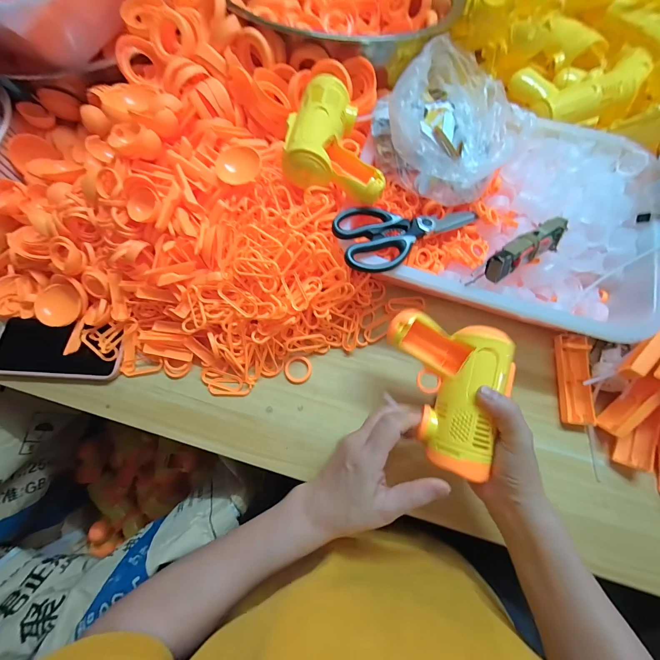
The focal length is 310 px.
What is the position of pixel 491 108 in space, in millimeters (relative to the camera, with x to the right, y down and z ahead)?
(195, -268, 370)

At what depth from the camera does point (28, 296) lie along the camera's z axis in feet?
1.312

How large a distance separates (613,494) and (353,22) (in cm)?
76.7

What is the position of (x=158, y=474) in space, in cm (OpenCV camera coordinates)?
(-37.8, 31.8, 67.5)

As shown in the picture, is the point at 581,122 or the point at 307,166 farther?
the point at 581,122

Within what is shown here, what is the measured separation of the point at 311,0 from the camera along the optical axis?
0.518m

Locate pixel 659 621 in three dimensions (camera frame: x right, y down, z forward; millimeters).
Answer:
(840, 741, 780)

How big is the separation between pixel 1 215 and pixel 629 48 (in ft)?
3.045

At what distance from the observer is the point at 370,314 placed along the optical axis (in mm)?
422

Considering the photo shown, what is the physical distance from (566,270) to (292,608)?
0.449 meters

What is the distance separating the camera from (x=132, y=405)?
1.293ft

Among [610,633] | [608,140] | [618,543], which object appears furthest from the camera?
[608,140]

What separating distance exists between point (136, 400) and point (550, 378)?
21.40 inches

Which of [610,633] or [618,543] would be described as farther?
[618,543]

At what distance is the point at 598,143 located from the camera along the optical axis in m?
0.399

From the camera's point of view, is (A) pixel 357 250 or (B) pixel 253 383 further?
(B) pixel 253 383

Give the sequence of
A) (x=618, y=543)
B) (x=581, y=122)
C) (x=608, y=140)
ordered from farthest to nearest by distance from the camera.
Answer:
(x=581, y=122), (x=608, y=140), (x=618, y=543)

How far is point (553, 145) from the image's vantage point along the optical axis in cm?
40.7

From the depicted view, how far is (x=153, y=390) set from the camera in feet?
1.306

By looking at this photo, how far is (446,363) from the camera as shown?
316 millimetres

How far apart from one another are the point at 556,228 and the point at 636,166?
0.196 m

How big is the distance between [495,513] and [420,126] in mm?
412

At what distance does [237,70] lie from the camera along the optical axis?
1.279ft
